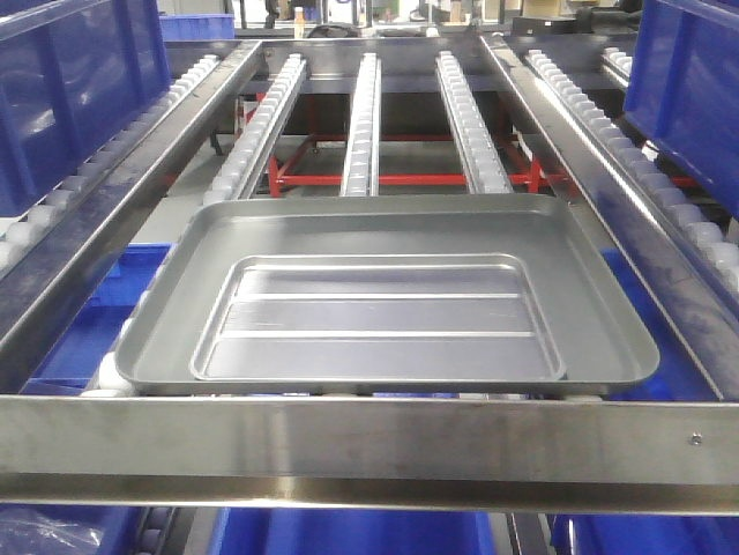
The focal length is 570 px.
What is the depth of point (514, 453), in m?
0.340
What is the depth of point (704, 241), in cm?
51.2
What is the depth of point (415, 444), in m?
0.337
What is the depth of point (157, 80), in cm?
87.9
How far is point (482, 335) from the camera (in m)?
0.392
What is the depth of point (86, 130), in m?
0.664
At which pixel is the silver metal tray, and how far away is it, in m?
(292, 294), 0.439 m
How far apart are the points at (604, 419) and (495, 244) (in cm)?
20.8
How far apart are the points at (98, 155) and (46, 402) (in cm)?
45.7
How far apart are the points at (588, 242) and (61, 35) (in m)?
0.580
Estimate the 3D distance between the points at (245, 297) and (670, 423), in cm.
29.8
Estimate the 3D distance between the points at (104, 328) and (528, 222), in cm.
104.3
